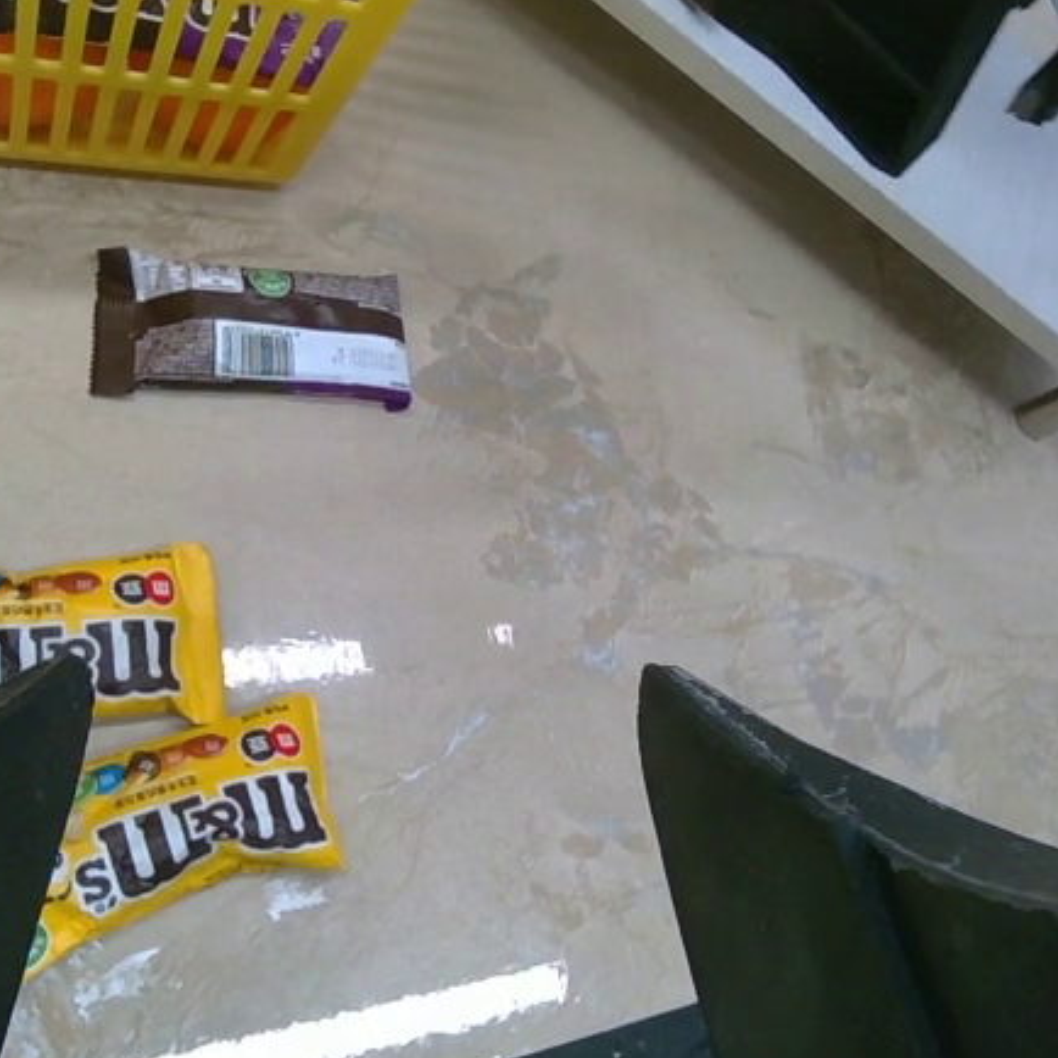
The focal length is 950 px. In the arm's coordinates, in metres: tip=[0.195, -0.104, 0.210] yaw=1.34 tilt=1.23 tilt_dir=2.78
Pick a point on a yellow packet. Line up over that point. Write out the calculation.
Yellow packet: at (184, 813)
Spot straight below the gripper: (194, 790)
Error right in the image ≈ -0.003 m
Error up in the image ≈ -0.007 m
Image right, in the arm's axes = (cos(yaw), sin(yaw)) = (cos(1.34), sin(1.34)) = (0.229, 0.973)
Image up, in the arm's axes = (-sin(yaw), cos(yaw)) = (-0.973, 0.229)
Move = error right × image right + error up × image up = -0.003 × (0.229, 0.973) + (-0.007) × (-0.973, 0.229) = (0.006, -0.005) m
Goal = tip + move = (0.195, -0.104) + (0.006, -0.005) = (0.201, -0.109) m
Distance to move = √(0.006² + (-0.005)²) = 0.008 m
Lined up already (within 0.02 m)? 0.008 < 0.02, so yes
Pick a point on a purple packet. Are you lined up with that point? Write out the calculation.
Purple packet: at (157, 3)
Spot straight below the gripper: (194, 790)
Error right in the image ≈ -0.042 m
Error up in the image ≈ 0.239 m
Image right, in the arm's axes = (cos(yaw), sin(yaw)) = (cos(1.34), sin(1.34)) = (0.229, 0.973)
Image up, in the arm's axes = (-sin(yaw), cos(yaw)) = (-0.973, 0.229)
Move = error right × image right + error up × image up = -0.042 × (0.229, 0.973) + 0.239 × (-0.973, 0.229) = (-0.242, 0.014) m
Goal = tip + move = (0.195, -0.104) + (-0.242, 0.014) = (-0.047, -0.090) m
Distance to move = √((-0.242)² + 0.014²) = 0.242 m
Lined up (within 0.02 m)? 0.242 ≥ 0.02, so no
